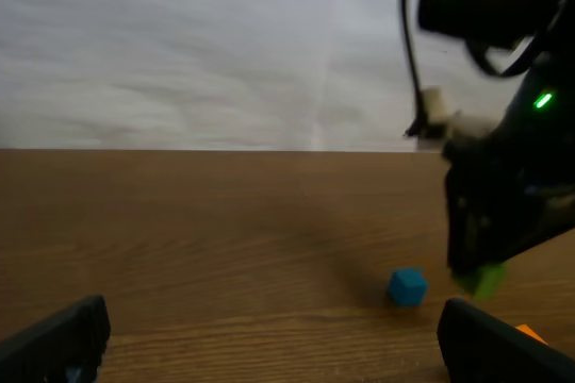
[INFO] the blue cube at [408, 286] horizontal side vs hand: right
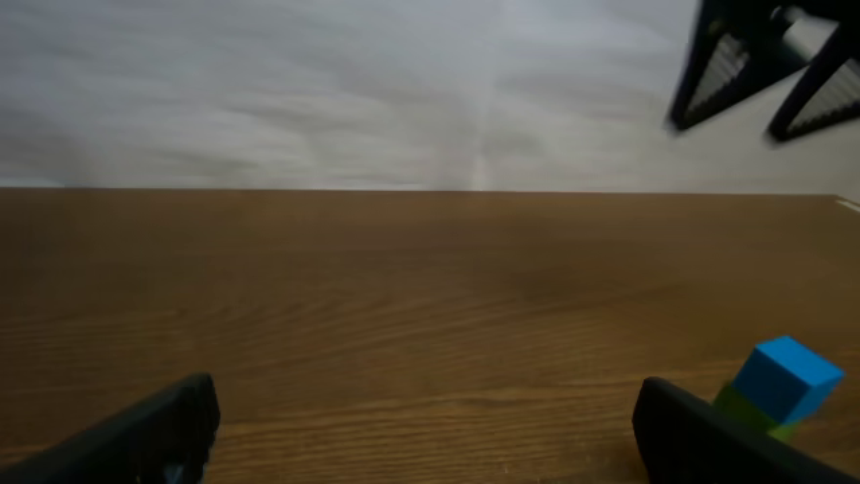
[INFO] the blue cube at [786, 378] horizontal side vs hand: right
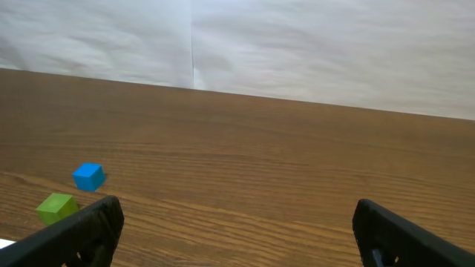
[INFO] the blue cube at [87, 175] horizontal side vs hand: left
